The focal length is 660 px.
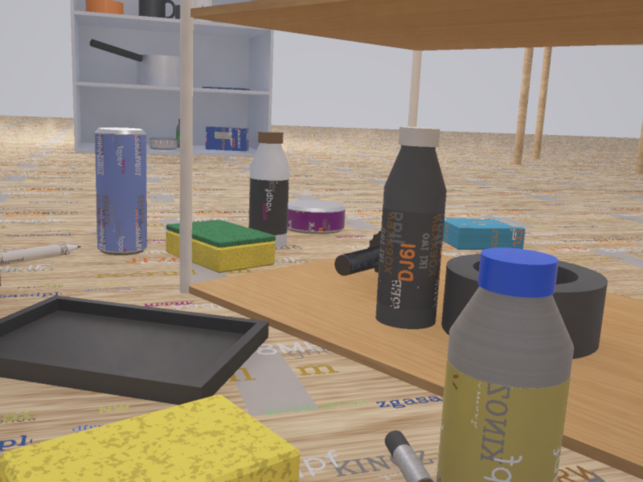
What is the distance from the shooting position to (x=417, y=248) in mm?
486

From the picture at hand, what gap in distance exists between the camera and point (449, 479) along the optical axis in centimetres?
27.3

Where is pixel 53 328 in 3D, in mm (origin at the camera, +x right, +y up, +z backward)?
(-193, -63, -477)

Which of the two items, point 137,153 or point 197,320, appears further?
point 137,153

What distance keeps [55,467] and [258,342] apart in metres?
0.21

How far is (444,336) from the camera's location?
487 millimetres

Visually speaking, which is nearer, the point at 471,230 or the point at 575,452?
the point at 575,452

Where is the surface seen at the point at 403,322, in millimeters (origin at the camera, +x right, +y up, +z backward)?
(61, -61, -498)

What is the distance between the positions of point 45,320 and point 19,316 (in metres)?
0.02

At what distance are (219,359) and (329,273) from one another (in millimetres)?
258

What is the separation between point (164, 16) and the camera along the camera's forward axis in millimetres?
2094

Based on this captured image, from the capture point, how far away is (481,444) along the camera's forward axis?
0.26 meters

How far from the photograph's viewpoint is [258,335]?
462 millimetres

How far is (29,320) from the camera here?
48.3cm

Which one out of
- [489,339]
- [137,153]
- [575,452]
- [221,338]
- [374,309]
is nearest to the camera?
[489,339]

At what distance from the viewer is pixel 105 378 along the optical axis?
1.249 ft

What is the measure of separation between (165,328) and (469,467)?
284 millimetres

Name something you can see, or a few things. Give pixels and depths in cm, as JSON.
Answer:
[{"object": "can", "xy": [316, 217], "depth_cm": 87.3}, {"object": "bottle", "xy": [506, 375], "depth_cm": 25.1}, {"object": "box", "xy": [482, 234], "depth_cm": 82.7}]
